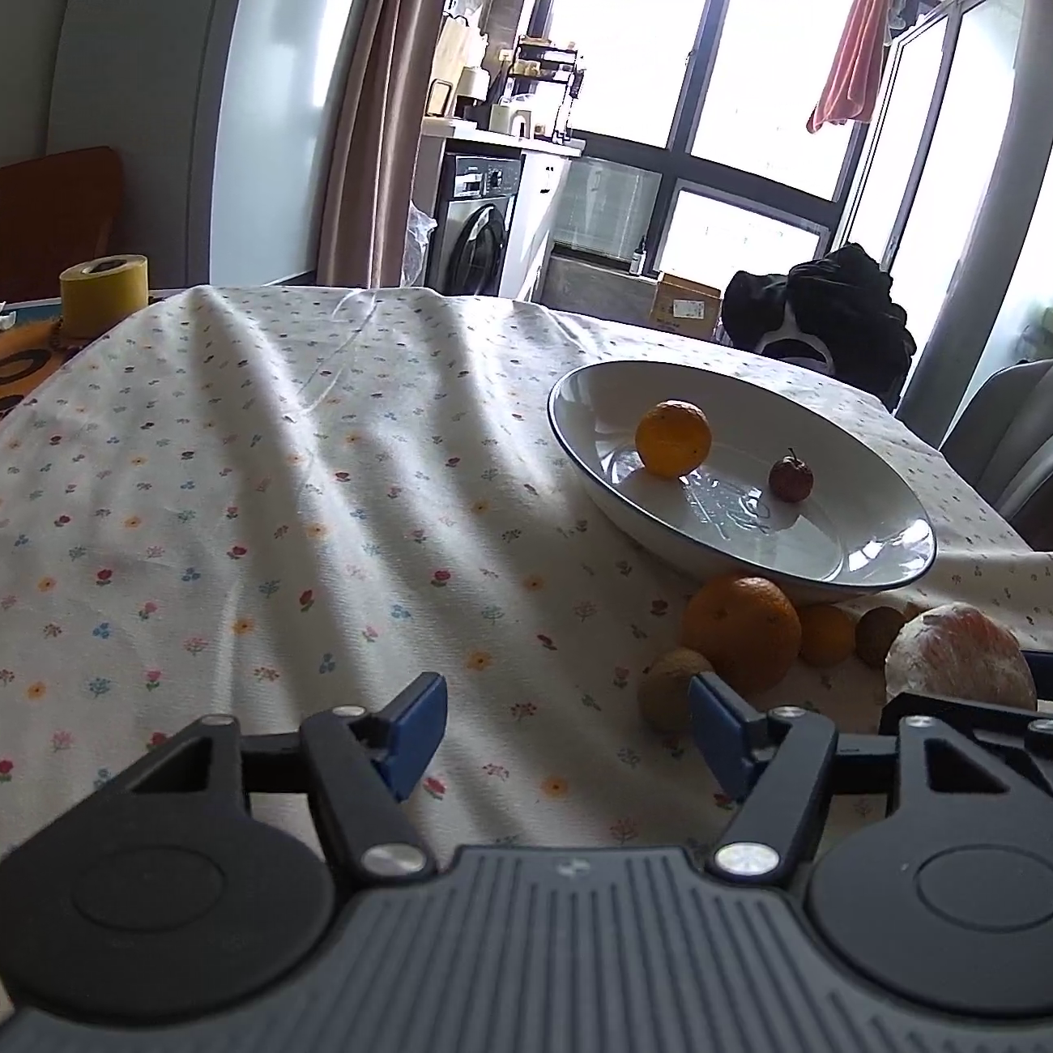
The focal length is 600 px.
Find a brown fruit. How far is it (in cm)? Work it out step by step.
Position in the image: (671, 690)
Edges: (654, 729), (688, 649)
Apparent size = √((688 - 654)² + (729 - 649)²) = 87 px
True size ≈ 2.7 cm
Depth = focal length · true size / apparent size = 600 · 2.7 / 87 = 18.6 cm
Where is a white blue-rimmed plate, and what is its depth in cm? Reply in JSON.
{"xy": [862, 534], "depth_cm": 29.2}
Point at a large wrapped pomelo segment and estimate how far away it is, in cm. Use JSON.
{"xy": [958, 657], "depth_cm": 14.9}
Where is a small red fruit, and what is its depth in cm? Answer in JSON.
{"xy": [790, 479], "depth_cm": 31.1}
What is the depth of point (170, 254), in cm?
72.7
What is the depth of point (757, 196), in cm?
231.6
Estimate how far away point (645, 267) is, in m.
2.625
